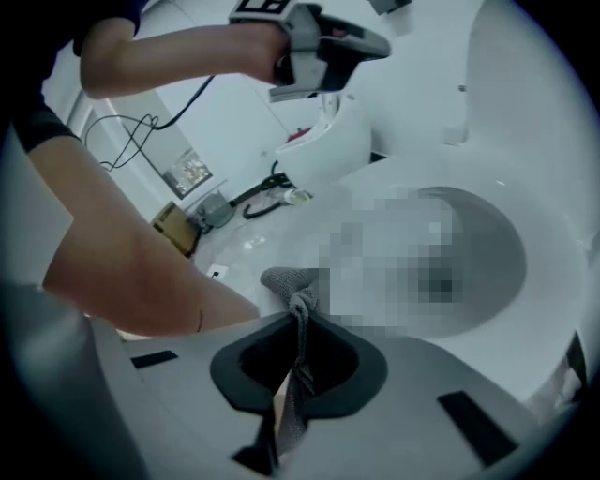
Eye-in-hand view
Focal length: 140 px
Prompt: Is the spot at x=202, y=202 nearer to the point the photo was taken from than the spot at x=303, y=121? Yes or no?
Response: No.

Prompt: Who is nearer to the camera, the spot at x=271, y=202 or the spot at x=294, y=207?
Response: The spot at x=294, y=207.

Prompt: From the spot at x=254, y=179, how far is the spot at x=202, y=202? Round it.
Response: Approximately 2 ft.

Prompt: In the actual world, the spot at x=303, y=121 is how far from the spot at x=294, y=207? Round it.
Response: Approximately 3 ft.

Prompt: Depth of the spot at x=254, y=179 from the viewer? Round it.
Response: Approximately 5 ft.

Prompt: Let me know the depth of the spot at x=185, y=176. Round it.
Response: Approximately 5 ft.

